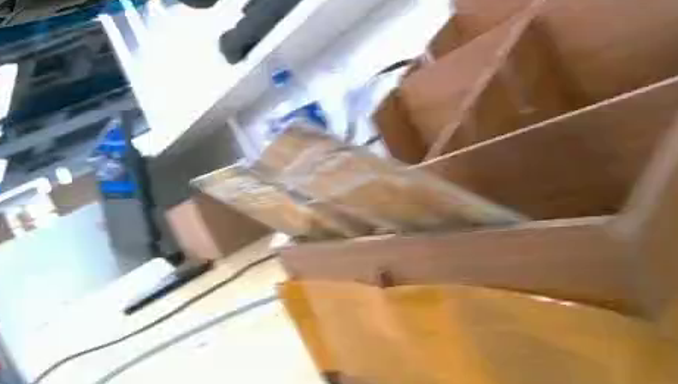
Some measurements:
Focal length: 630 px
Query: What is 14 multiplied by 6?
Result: It's 84.
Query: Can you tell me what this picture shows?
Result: It is a tilted, blurry view of a brown divided box with flat tan pieces sticking out of it, on a pale surface with cables and other items in the background.
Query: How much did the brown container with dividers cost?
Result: I can't tell its price from the photo.
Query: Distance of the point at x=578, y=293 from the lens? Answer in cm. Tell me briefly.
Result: Around 12.4 centimetres.
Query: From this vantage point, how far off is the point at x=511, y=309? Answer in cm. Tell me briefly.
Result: I'd say 14.4 centimetres.
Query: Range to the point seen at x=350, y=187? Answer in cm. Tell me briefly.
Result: About 15.6 centimetres.
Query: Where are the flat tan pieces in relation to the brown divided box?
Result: They are sticking out of one of the box's compartments.
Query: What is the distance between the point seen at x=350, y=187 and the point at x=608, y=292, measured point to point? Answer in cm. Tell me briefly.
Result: Best guess: 6.4 centimetres.
